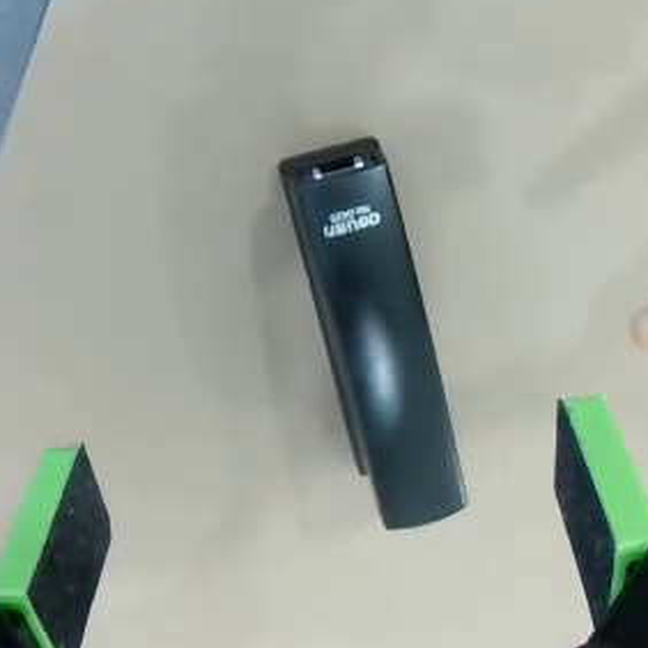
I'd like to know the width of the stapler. That'd be about 0.030 metres.
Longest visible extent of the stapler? 0.118 metres.
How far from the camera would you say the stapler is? 0.229 metres.
